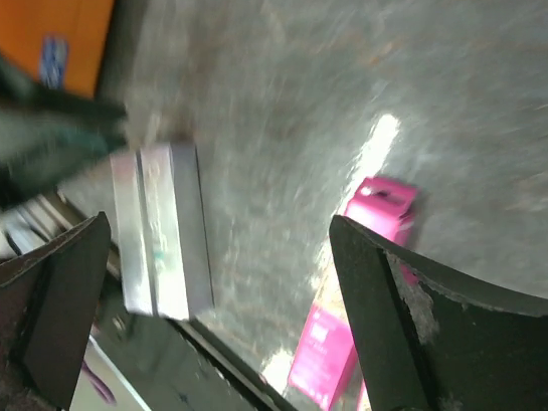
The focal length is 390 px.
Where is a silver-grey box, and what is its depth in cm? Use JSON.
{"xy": [156, 179], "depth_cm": 39.6}
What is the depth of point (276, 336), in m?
0.358
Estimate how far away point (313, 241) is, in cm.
33.1
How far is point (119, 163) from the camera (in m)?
0.432
